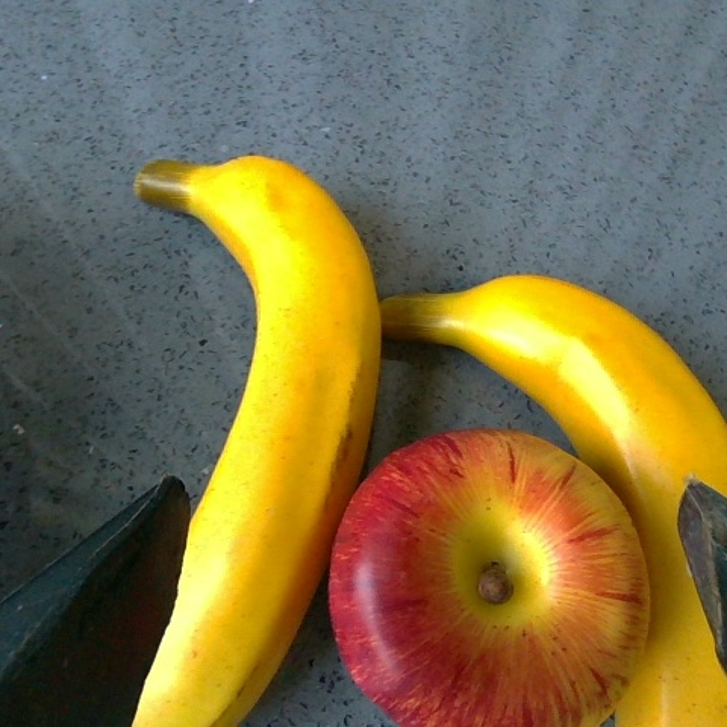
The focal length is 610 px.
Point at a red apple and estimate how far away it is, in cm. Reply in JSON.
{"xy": [491, 579], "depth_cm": 12.3}
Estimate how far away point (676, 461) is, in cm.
16.0
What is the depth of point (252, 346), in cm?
21.5
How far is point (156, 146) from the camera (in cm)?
25.5
